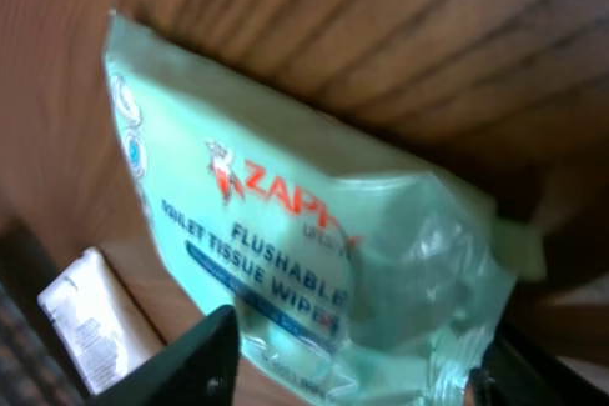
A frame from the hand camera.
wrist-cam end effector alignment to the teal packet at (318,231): left: 0.6 cm, up: 2.8 cm
